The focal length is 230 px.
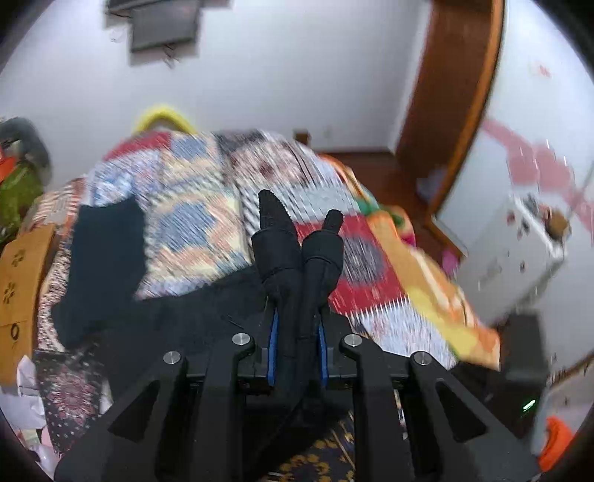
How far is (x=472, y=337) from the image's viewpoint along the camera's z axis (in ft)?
0.963

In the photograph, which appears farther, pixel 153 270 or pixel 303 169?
pixel 303 169

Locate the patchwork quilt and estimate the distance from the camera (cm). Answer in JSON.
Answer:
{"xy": [193, 223], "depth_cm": 36.2}

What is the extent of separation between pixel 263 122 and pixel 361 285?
1.464m

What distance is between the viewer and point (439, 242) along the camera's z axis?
4.324 feet

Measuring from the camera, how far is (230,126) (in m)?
1.366

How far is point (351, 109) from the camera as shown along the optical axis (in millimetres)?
1694

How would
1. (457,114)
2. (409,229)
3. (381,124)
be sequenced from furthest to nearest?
(381,124) → (457,114) → (409,229)

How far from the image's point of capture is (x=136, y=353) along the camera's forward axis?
180 millimetres

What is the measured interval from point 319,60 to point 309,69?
0.107 m

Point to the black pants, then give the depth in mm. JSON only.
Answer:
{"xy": [108, 252], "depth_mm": 335}

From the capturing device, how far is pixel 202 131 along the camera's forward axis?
1292mm

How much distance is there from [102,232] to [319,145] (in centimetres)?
179.4

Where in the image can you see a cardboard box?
(19,282)

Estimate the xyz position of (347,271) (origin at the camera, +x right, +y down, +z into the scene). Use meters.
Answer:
(0.086, 0.057, 0.389)

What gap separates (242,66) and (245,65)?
0.066 feet

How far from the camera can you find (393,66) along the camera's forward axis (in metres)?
1.492

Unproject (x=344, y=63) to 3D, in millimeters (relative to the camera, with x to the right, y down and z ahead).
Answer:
(356, -1345, 1339)

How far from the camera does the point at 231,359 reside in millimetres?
64

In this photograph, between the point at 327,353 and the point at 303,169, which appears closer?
the point at 327,353
